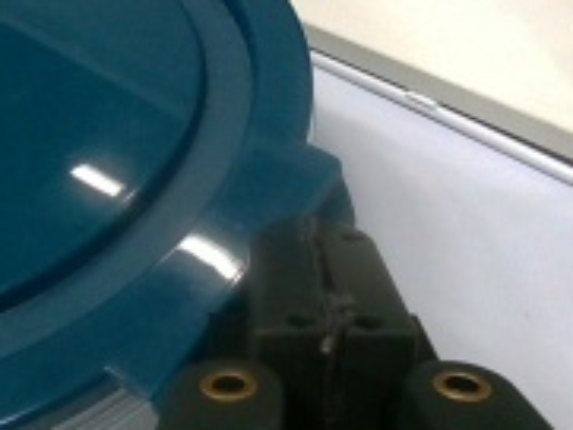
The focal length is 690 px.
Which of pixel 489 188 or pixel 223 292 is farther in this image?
pixel 489 188

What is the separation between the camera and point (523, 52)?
0.699 feet

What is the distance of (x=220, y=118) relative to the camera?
12.3cm

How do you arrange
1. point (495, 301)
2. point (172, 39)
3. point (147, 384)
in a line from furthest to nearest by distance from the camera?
point (495, 301) → point (172, 39) → point (147, 384)

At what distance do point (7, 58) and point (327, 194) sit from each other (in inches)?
2.90

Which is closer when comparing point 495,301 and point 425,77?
point 495,301

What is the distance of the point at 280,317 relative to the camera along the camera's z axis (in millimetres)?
78

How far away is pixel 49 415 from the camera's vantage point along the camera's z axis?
0.271 ft

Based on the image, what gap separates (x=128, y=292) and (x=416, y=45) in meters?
0.15

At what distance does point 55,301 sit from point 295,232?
0.114ft

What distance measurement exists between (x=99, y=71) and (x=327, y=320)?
0.08 meters

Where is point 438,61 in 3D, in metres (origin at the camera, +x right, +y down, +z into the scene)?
(0.045, -0.046, 0.211)

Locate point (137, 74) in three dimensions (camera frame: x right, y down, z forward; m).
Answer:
(-0.028, -0.027, 0.130)

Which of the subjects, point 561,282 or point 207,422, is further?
point 561,282

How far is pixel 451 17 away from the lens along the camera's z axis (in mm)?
225

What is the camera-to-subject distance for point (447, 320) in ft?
0.56

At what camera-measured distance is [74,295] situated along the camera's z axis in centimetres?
9.3

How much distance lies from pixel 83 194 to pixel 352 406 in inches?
2.09

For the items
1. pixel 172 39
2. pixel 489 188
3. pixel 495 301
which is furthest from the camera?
pixel 489 188

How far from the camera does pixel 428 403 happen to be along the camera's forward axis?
69mm

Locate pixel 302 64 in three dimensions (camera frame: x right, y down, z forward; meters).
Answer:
(0.003, -0.029, 0.135)

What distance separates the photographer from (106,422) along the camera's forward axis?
0.09m

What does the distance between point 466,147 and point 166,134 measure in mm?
118
